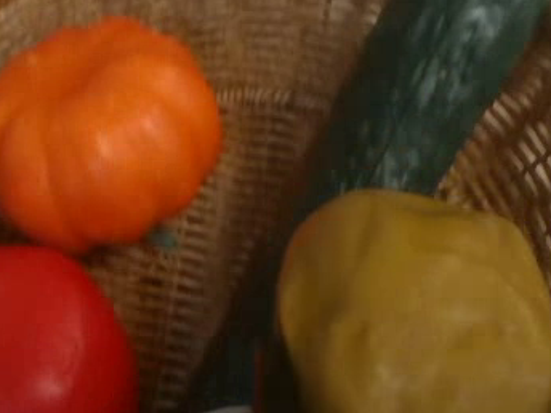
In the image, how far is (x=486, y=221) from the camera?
0.183 meters

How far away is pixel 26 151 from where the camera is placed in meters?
0.298

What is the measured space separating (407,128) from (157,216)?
93 mm

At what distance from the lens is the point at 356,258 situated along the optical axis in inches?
6.74

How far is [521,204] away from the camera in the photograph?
1.061 ft

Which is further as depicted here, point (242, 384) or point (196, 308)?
point (196, 308)

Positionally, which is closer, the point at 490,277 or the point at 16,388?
the point at 490,277

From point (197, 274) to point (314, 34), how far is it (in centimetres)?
9.9

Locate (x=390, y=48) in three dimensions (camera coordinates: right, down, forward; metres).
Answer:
(0.032, -0.044, 0.274)

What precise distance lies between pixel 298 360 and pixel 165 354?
169mm

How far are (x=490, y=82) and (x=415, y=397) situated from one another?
0.467ft

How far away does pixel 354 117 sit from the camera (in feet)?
0.897

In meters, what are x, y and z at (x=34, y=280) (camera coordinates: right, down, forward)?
(-0.073, 0.023, 0.291)

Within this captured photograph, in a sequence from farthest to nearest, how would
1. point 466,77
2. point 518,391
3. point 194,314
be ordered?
1. point 194,314
2. point 466,77
3. point 518,391

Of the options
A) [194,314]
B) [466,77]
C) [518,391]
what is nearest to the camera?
[518,391]

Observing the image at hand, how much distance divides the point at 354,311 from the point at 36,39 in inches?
8.83

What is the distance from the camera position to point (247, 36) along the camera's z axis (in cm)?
36.3

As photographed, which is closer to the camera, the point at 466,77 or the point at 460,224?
the point at 460,224

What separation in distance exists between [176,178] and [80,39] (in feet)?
0.202

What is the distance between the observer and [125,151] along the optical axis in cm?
29.9

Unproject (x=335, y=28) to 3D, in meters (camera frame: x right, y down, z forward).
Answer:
(0.022, -0.065, 0.355)

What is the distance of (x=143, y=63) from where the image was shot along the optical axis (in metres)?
0.310

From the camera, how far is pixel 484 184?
33.2 cm
